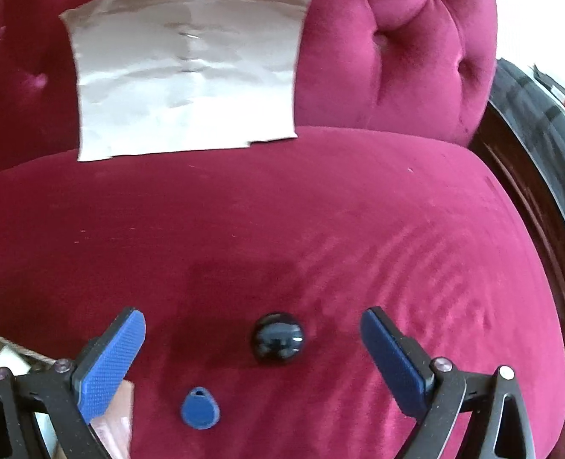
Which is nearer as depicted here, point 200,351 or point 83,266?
point 200,351

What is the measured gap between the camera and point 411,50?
0.30 m

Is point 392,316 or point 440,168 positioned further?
point 440,168

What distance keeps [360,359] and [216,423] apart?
4.73 inches

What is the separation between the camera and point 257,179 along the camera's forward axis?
0.28 metres

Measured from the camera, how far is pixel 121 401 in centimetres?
13.5

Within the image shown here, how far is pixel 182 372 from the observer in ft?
0.55

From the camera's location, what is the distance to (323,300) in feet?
0.69

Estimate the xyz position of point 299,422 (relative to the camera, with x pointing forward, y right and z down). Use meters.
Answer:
(0.154, 0.016, 0.140)

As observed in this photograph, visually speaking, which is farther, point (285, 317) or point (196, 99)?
point (196, 99)

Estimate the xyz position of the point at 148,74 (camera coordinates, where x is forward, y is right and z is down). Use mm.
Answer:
(269, -169, -207)

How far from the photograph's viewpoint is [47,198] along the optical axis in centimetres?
24.4

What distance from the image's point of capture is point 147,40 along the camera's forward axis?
0.23m

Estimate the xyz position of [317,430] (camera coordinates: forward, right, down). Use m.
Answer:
(0.151, 0.030, 0.147)

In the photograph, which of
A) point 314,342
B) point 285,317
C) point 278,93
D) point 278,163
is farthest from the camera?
point 278,93

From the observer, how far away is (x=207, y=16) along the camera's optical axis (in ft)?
0.74

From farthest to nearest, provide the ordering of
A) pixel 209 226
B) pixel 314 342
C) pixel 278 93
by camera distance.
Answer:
pixel 278 93 → pixel 209 226 → pixel 314 342

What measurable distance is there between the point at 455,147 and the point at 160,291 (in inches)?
20.02

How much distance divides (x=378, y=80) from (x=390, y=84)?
0.076 feet

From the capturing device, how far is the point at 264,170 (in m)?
0.29

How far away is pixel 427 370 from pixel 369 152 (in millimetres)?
313

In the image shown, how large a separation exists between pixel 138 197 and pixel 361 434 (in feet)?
1.02

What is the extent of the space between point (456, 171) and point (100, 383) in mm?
459
